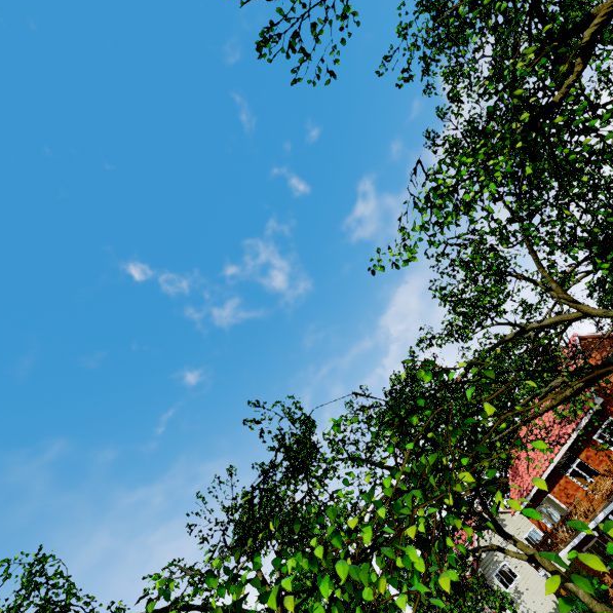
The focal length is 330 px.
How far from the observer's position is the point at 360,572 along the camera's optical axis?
6.80 feet

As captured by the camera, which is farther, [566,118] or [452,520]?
[566,118]

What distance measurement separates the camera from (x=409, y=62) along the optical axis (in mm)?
10119

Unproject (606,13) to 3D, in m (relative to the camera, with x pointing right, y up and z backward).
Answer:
(4.00, 3.92, -4.45)

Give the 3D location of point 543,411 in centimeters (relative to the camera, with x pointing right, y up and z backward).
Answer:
(211, -93, -300)

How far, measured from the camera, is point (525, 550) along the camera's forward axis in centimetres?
1546

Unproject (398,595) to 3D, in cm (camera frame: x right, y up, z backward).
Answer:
(58, -183, -212)

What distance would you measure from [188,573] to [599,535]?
29.8 m

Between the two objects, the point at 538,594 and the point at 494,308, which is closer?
the point at 494,308

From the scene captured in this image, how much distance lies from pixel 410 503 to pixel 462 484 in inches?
63.6

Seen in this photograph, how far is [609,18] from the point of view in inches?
177

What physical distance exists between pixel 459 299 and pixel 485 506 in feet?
32.9

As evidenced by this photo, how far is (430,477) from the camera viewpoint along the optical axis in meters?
2.84

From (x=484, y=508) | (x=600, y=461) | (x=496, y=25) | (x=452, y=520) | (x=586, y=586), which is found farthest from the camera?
(x=600, y=461)

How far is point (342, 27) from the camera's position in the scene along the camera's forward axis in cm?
621

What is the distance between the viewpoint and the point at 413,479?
9.96 ft

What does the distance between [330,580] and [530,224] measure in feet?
22.2

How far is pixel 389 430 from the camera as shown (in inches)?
143

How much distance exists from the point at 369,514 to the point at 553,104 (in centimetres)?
1016

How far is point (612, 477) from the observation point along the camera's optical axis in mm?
19946

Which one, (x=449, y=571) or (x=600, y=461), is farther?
(x=600, y=461)

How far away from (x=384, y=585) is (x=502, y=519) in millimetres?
41400

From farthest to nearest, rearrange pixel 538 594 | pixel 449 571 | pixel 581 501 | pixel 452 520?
pixel 538 594 → pixel 581 501 → pixel 449 571 → pixel 452 520
